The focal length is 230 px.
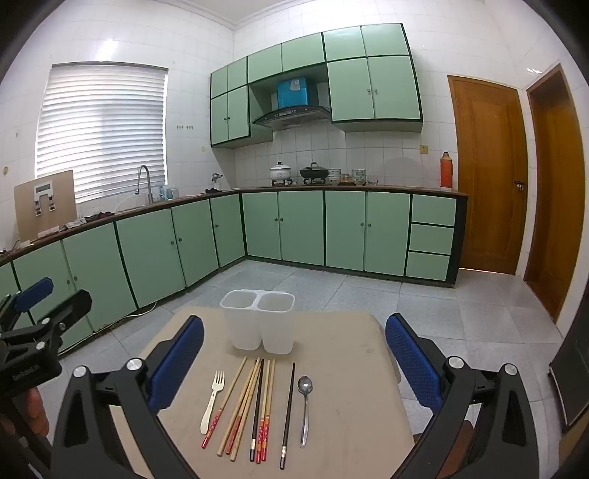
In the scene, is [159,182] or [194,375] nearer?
[194,375]

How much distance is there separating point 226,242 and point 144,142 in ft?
4.515

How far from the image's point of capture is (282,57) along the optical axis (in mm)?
1662

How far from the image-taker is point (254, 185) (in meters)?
2.824

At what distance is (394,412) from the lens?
0.281 metres

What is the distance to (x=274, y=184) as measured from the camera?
2324 millimetres

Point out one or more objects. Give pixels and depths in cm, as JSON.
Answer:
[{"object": "metal spoon", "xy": [304, 405], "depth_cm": 32.4}, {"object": "white fork", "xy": [212, 400], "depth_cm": 32.6}, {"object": "beige counter", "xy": [350, 369], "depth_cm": 40.1}, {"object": "white two-compartment holder", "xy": [258, 321], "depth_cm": 43.3}]

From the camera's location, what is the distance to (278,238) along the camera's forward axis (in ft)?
7.369

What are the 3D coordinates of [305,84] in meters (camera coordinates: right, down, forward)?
(0.111, -1.668, 1.826)

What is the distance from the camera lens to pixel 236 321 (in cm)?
43.7

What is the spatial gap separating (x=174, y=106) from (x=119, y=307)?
2089 millimetres

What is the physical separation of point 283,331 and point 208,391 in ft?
0.647

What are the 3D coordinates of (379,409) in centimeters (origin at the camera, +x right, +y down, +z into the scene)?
(14.4, 26.9, 29.5)

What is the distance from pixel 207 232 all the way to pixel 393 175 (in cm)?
186.9

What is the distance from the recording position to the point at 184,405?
0.308 m

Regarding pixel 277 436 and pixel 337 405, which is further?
pixel 337 405

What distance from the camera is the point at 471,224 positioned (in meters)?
1.740

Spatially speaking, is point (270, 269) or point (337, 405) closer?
point (337, 405)
